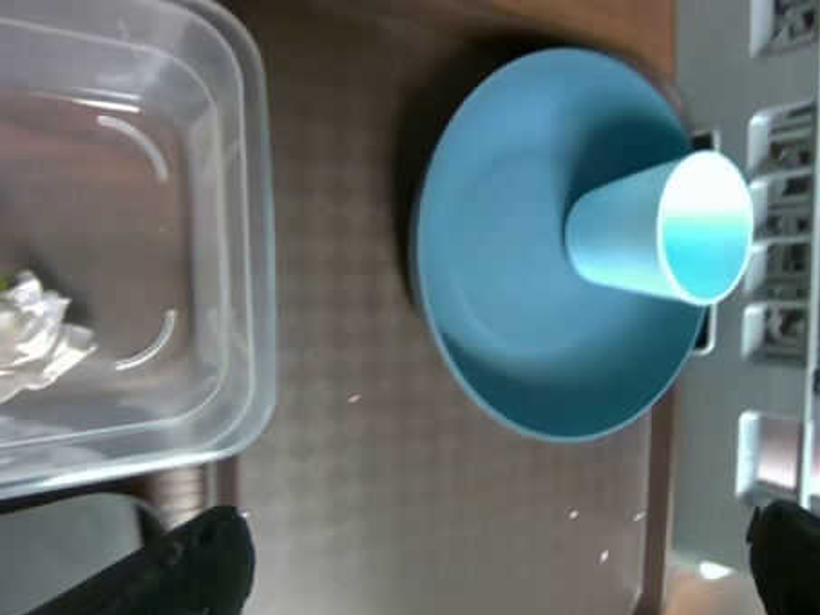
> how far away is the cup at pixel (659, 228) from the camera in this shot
Approx. 11.1 inches.
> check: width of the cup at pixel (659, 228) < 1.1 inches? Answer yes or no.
No.
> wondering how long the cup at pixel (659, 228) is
Approx. 3.9 inches.
